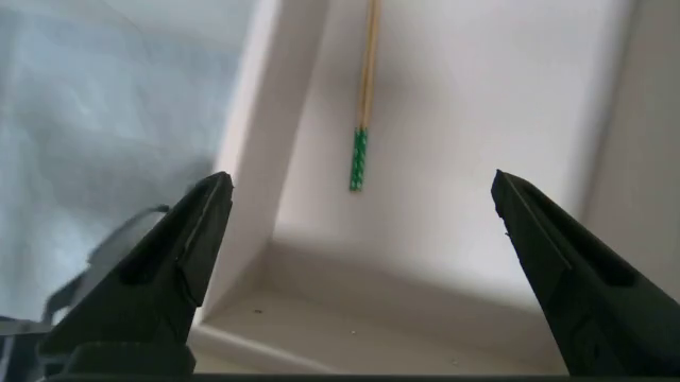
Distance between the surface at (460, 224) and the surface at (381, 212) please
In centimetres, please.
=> About 9.2 centimetres
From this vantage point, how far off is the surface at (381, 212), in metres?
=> About 0.413 metres
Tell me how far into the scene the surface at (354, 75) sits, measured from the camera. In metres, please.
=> About 0.429 metres
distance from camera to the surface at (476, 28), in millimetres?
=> About 418 millimetres
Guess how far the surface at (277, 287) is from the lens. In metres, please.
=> About 0.410 metres
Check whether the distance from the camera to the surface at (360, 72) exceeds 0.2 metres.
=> Yes
